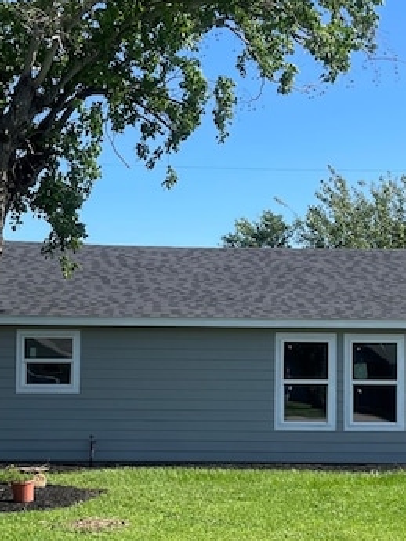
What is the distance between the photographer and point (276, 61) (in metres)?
12.0

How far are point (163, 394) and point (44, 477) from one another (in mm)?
3610

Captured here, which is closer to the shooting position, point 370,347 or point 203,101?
point 203,101

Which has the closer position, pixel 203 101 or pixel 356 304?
pixel 203 101

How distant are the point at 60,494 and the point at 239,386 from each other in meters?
4.91

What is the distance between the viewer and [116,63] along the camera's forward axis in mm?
11957

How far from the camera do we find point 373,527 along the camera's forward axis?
8256 millimetres

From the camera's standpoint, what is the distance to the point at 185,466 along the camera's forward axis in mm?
14120

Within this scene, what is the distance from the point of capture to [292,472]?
12.6 metres

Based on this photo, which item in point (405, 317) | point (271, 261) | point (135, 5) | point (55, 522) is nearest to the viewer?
point (55, 522)

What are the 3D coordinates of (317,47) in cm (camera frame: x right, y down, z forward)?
(149, -285, 1195)

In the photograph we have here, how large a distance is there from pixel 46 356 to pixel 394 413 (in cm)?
575

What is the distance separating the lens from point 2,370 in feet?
49.4

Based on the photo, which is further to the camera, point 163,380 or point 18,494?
point 163,380

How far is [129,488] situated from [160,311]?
13.7ft

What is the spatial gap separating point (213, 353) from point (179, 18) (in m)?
5.72

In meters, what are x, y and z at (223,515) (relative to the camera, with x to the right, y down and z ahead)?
(0.20, 2.50, 9.11)

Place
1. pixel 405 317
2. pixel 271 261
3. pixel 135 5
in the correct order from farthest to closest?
pixel 271 261, pixel 405 317, pixel 135 5

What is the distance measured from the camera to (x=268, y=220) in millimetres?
48552

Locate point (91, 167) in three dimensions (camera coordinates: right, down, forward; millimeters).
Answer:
(-1438, -1334, 12388)

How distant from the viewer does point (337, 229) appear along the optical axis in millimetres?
39243

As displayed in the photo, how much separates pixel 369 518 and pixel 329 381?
5869 mm

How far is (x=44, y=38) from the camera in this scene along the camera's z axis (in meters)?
10.9
